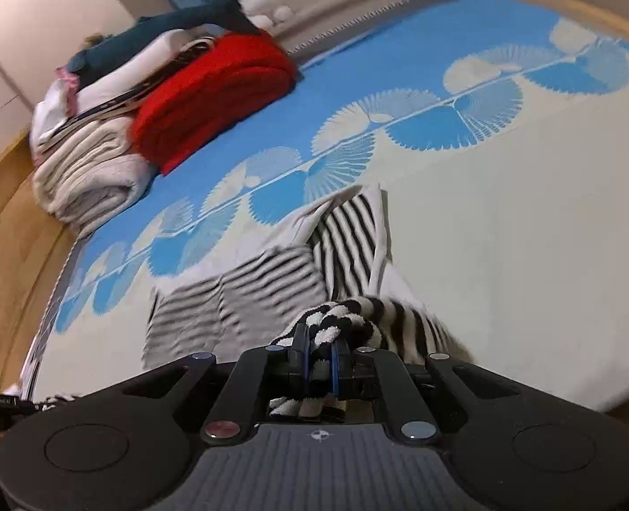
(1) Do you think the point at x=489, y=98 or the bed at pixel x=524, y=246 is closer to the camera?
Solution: the bed at pixel x=524, y=246
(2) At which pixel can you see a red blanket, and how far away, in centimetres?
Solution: x=213, y=94, 87.6 cm
